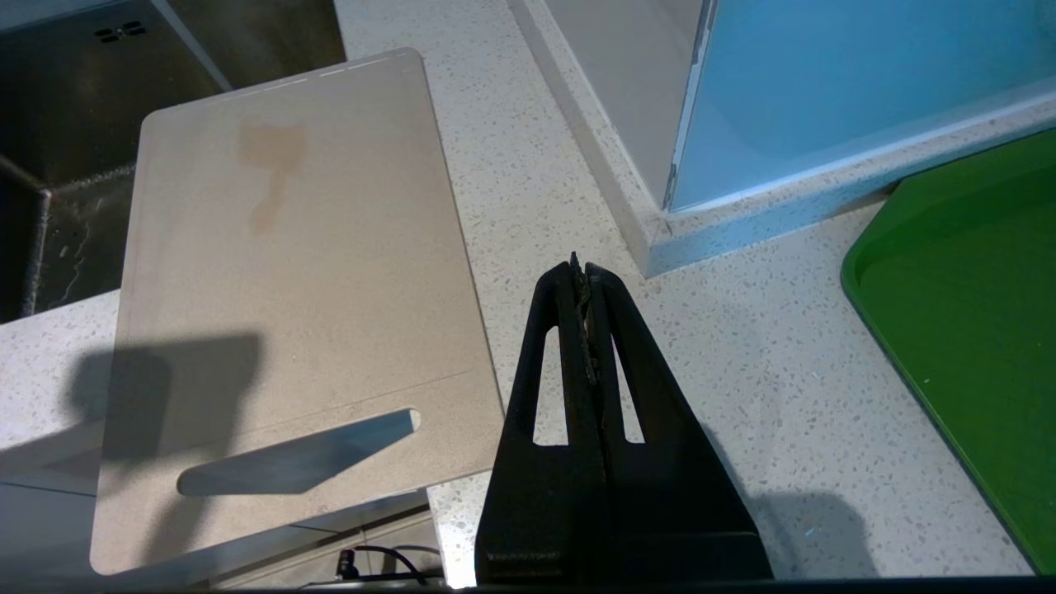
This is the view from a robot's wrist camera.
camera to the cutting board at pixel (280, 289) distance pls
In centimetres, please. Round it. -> 38 centimetres
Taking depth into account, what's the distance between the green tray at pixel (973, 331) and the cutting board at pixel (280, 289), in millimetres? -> 451 millimetres
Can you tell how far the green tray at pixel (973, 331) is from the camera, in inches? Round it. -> 12 inches
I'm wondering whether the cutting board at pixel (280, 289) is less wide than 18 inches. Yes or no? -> yes
